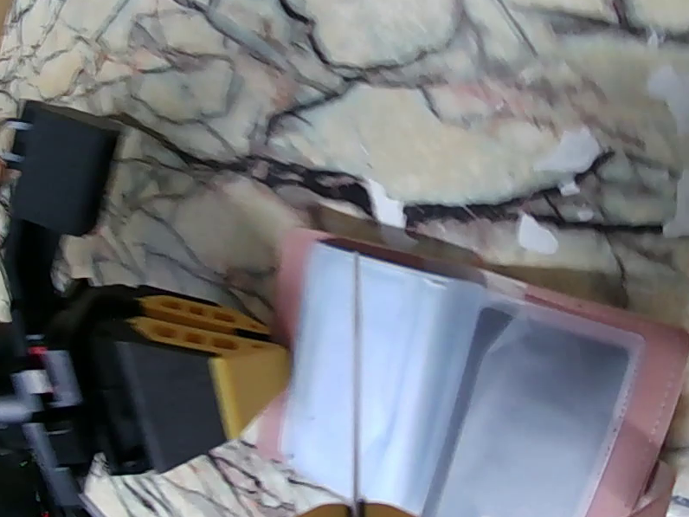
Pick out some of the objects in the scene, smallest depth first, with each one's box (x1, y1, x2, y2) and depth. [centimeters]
- white paper scrap: [534, 127, 602, 174]; 18.2 cm
- white paper scrap: [517, 213, 558, 255]; 18.9 cm
- white paper scrap: [367, 178, 406, 229]; 22.1 cm

